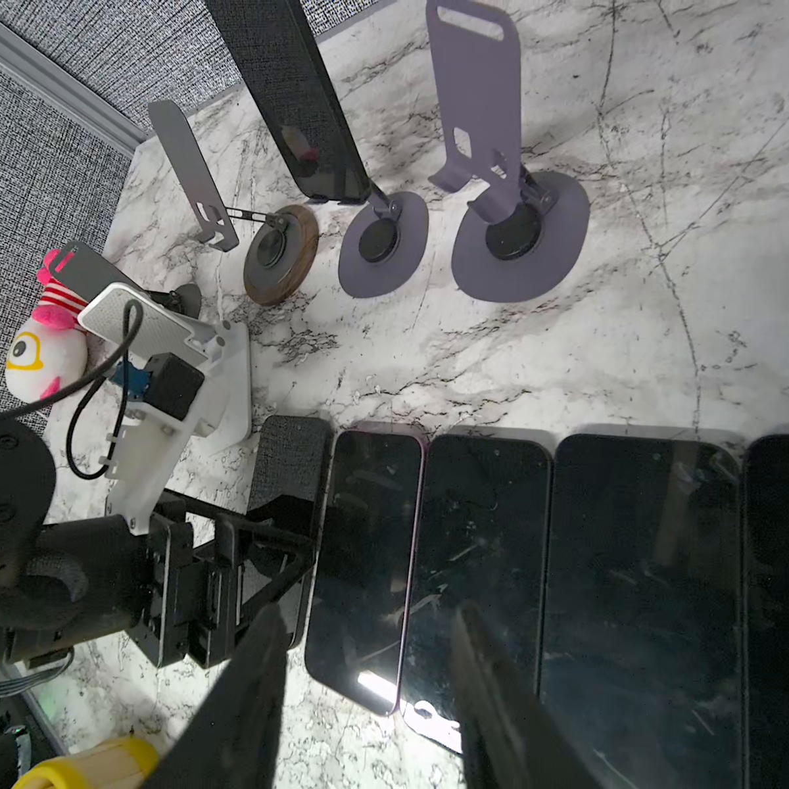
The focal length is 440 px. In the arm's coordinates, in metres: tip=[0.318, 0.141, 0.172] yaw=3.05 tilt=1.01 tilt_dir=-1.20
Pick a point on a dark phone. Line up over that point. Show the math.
Dark phone: pixel (354, 645)
Going straight down, the gripper lands at: (543, 598)
Error right in the picture ≈ -0.113 m
Error up in the picture ≈ -0.026 m
Picture right, in the arm's axes = (cos(yaw), sin(yaw)) = (cos(3.05), sin(3.05)) = (-0.996, 0.091)
Picture up, in the arm's axes = (-sin(yaw), cos(yaw)) = (-0.091, -0.996)
Move = error right × picture right + error up × picture up = -0.113 × (-0.996, 0.091) + (-0.026) × (-0.091, -0.996) = (0.115, 0.016) m
Goal = tip + move = (0.318, 0.141) + (0.115, 0.016) = (0.433, 0.157) m
Length of the move = √(0.115² + 0.016²) = 0.116 m
Lined up to begin with (within 0.02 m)? 0.116 ≥ 0.02, so no
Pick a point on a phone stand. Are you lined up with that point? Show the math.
Phone stand: pixel (481, 86)
Going straight down, the gripper lands at: (543, 598)
Error right in the picture ≈ 0.029 m, ignoring height (the point only appears left of the landing spot because of the viewpoint)
Error up in the picture ≈ 0.194 m
Picture right, in the arm's axes = (cos(yaw), sin(yaw)) = (cos(3.05), sin(3.05)) = (-0.996, 0.091)
Picture up, in the arm's axes = (-sin(yaw), cos(yaw)) = (-0.091, -0.996)
Move = error right × picture right + error up × picture up = 0.029 × (-0.996, 0.091) + 0.194 × (-0.091, -0.996) = (-0.047, -0.191) m
Goal = tip + move = (0.318, 0.141) + (-0.047, -0.191) = (0.271, -0.050) m
Length of the move = √((-0.047)² + (-0.191)²) = 0.197 m
Lined up (within 0.02 m)? 0.197 ≥ 0.02, so no
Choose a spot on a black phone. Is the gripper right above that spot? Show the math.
Black phone: pixel (485, 478)
Going straight down, the gripper lands at: (543, 598)
Error right in the picture ≈ -0.021 m
Error up in the picture ≈ 0.054 m
Picture right, in the arm's axes = (cos(yaw), sin(yaw)) = (cos(3.05), sin(3.05)) = (-0.996, 0.091)
Picture up, in the arm's axes = (-sin(yaw), cos(yaw)) = (-0.091, -0.996)
Move = error right × picture right + error up × picture up = -0.021 × (-0.996, 0.091) + 0.054 × (-0.091, -0.996) = (0.016, -0.056) m
Goal = tip + move = (0.318, 0.141) + (0.016, -0.056) = (0.334, 0.085) m
Length of the move = √(0.016² + (-0.056)²) = 0.058 m
Lined up (within 0.02 m)? 0.058 ≥ 0.02, so no
